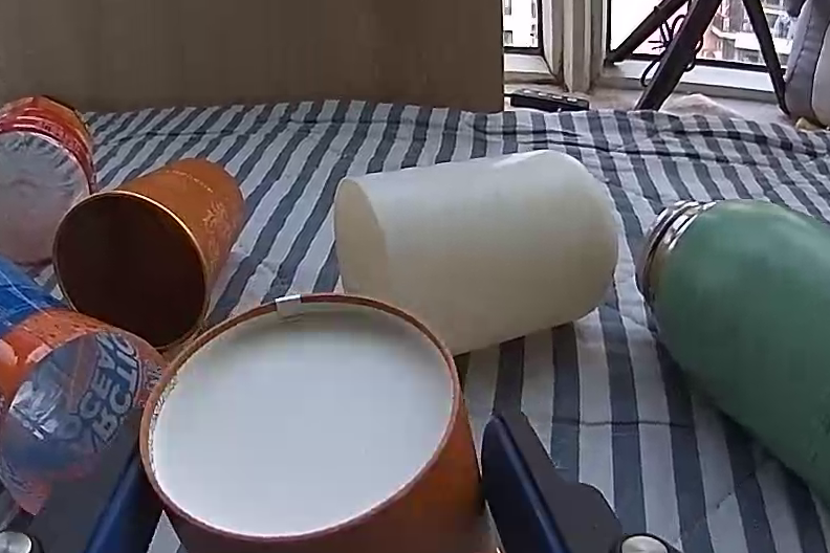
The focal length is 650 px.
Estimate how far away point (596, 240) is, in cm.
22.1
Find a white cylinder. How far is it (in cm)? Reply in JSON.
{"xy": [504, 248], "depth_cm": 21.3}
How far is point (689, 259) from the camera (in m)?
0.20
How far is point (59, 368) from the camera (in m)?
0.17
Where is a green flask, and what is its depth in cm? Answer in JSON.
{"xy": [818, 343], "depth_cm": 14.5}
